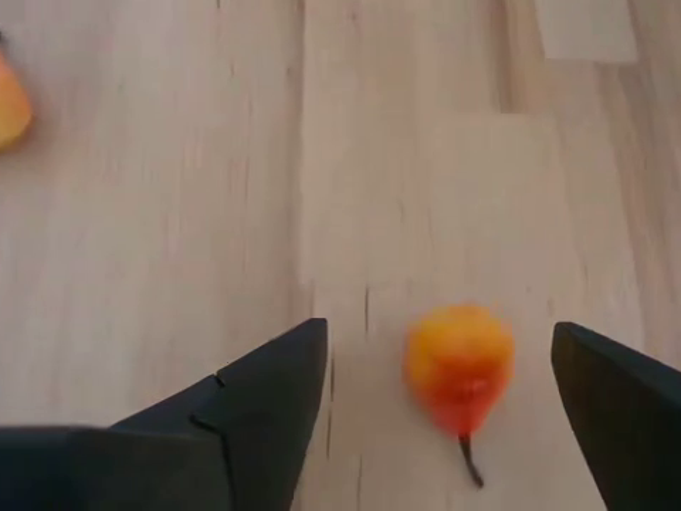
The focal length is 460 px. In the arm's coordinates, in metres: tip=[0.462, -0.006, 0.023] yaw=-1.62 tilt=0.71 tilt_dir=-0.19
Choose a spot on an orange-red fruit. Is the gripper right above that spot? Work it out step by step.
Orange-red fruit: pixel (458, 364)
Going straight down, the gripper lands at: (443, 341)
Offset right in the image ≈ 0.004 m
Offset up in the image ≈ -0.006 m
Image right, in the arm's axes = (cos(yaw), sin(yaw)) = (cos(-1.62), sin(-1.62)) = (-0.049, -0.999)
Image up, in the arm's axes = (-sin(yaw), cos(yaw)) = (0.999, -0.049)
Move = offset right × image right + offset up × image up = 0.004 × (-0.049, -0.999) + (-0.006) × (0.999, -0.049) = (-0.006, -0.004) m
New position = tip + move = (0.462, -0.006) + (-0.006, -0.004) = (0.456, -0.010) m
Distance to move = √((-0.006)² + (-0.004)²) = 0.007 m
Lined up (within 0.02 m)? 0.007 < 0.02, so yes
